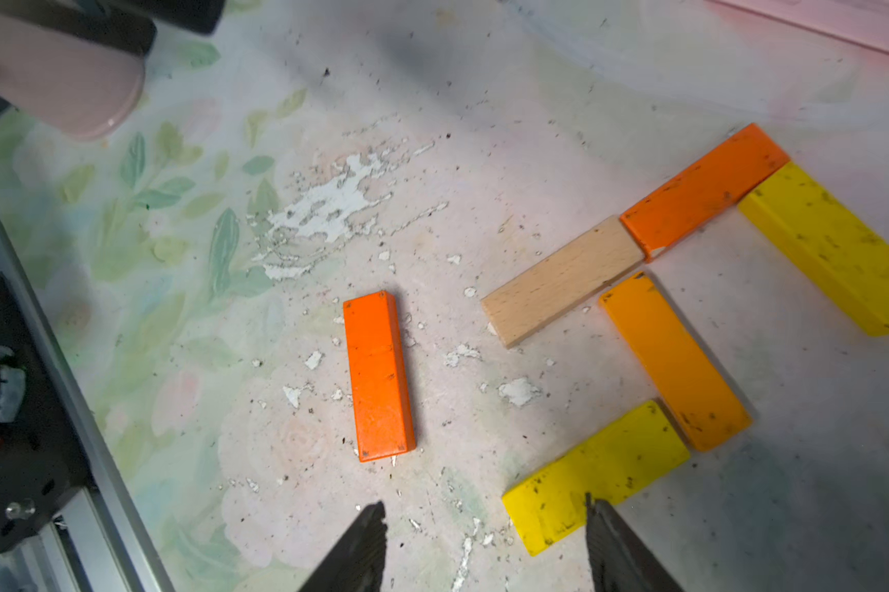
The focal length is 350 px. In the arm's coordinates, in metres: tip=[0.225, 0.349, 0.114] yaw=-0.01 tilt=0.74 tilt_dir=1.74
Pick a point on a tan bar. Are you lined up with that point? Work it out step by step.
Tan bar: pixel (560, 280)
Where the gripper would land, going straight down: (509, 468)
Error right in the image ≈ 0.031 m
Error up in the image ≈ 0.094 m
Image right, in the arm's axes = (cos(yaw), sin(yaw)) = (cos(-0.01), sin(-0.01)) = (1.000, -0.010)
Image up, in the arm's axes = (-sin(yaw), cos(yaw)) = (0.010, 1.000)
Move = error right * image right + error up * image up = 0.031 * (1.000, -0.010) + 0.094 * (0.010, 1.000) = (0.032, 0.094) m
Goal = tip + move = (0.225, 0.349) + (0.032, 0.094) = (0.257, 0.443) m
Length of the move = sqrt(0.032^2 + 0.094^2) = 0.099 m
Lined up (within 0.02 m)? 0.099 >= 0.02, so no
